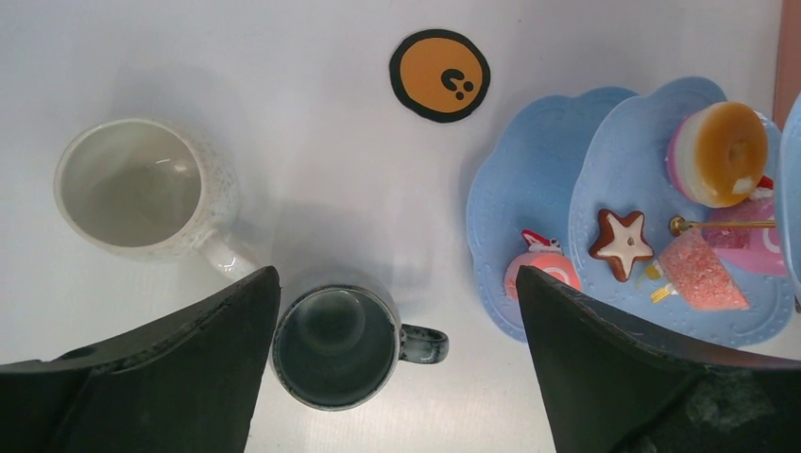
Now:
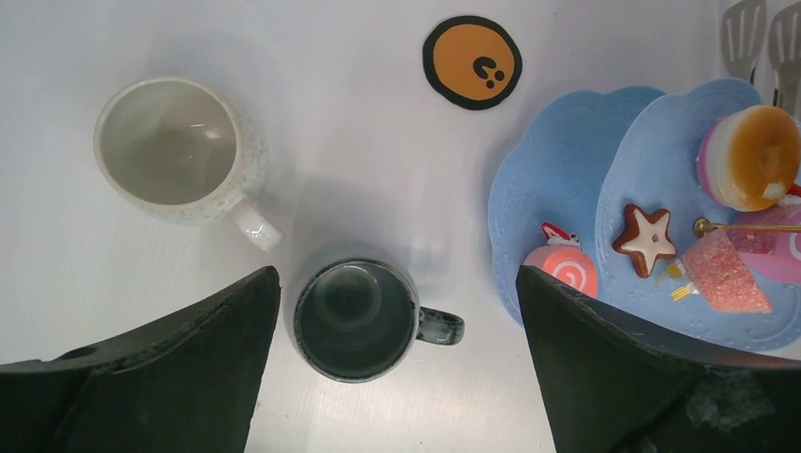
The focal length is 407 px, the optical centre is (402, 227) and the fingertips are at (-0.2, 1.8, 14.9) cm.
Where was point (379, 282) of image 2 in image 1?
[361, 304]
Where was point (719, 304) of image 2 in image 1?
[698, 303]
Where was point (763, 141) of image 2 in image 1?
[729, 136]
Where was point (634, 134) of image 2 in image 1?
[601, 139]
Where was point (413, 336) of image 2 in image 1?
[395, 358]
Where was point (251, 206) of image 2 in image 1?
[222, 241]
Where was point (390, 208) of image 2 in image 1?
[367, 227]
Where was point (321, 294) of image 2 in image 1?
[303, 320]
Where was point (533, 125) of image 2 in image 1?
[505, 133]
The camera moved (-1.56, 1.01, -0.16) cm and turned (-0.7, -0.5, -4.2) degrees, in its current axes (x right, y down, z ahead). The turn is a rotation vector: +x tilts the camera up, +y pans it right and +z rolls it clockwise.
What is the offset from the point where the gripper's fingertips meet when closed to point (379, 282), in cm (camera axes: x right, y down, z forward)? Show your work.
Match in image 1: (361, 304)
Lens distortion: small
Without the rotation = (361, 304) rotated by (0.7, 0.5, 4.2) degrees = (359, 296)
Shift in x = 359 - 379 = -20 px
Pixels from centre = 359 - 402 = -43 px
Depth = (focal length × move right - pixels from centre × move ahead) / shift = (407 × (-1.56) - (-43) × (-0.16)) / (-20) = (-634.92 - 6.88) / (-20) = -641.8 / (-20) = 32.1 cm
Right of the camera = (x - centre x) × depth / focal length = (379 - 402) × 32.1 / 407 = -1.8 cm
Down from the camera = (y - centre y) × depth / focal length = (282 - 227) × 32.1 / 407 = 4.3 cm
Offset = (right, down, depth) - fingertips = (-1.8, 4.3, 32.1) - (-0.2, 1.8, 14.9) = (-1.6, 2.5, 17.2) cm
Would closing now pinch that exact spot? no
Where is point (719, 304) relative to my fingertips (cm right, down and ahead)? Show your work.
Match in image 1: (698, 303)
Lens distortion: small
Without the rotation = (698, 303) rotated by (0.7, 0.5, 4.2) degrees = (696, 320)
Shift in x = 696 - 719 = -23 px
Pixels from centre = 696 - 402 = 294 px
Depth = (focal length × move right - pixels from centre × move ahead) / shift = (407 × (-1.56) - 294 × (-0.16)) / (-23) = (-634.92 - (-47.04)) / (-23) = -587.88 / (-23) = 25.6 cm
Right of the camera ≈ 20.2 cm
Down from the camera ≈ 4.9 cm
Offset = (right, down, depth) - fingertips = (20.2, 4.9, 25.6) - (-0.2, 1.8, 14.9) = (20.4, 3.1, 10.7) cm
Would closing now pinch that exact spot? no
